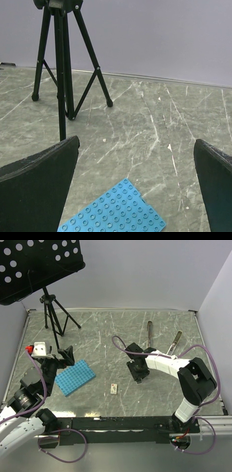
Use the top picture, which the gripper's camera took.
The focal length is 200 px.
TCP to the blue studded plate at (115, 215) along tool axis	1.9 centimetres
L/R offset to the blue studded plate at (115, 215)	5.0 centimetres to the left
